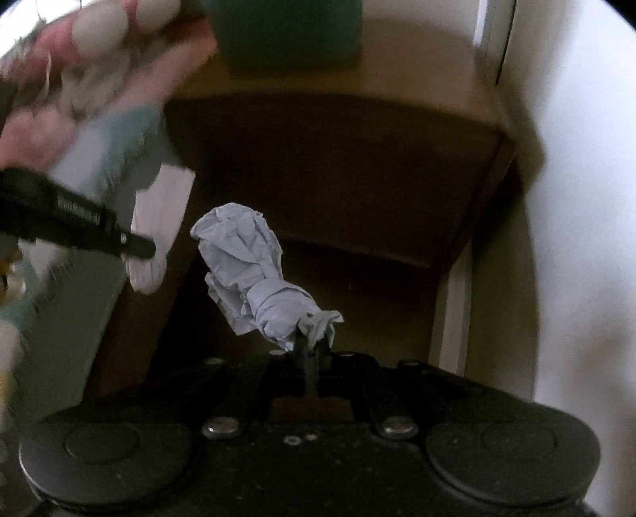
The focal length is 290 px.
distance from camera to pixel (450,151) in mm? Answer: 326 millimetres
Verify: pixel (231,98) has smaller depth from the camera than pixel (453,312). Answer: yes
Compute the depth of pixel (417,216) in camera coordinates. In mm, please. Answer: 465 millimetres
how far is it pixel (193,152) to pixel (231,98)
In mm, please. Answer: 145 millimetres
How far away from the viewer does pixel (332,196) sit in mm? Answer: 480 millimetres
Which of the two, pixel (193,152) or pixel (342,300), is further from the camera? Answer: pixel (342,300)
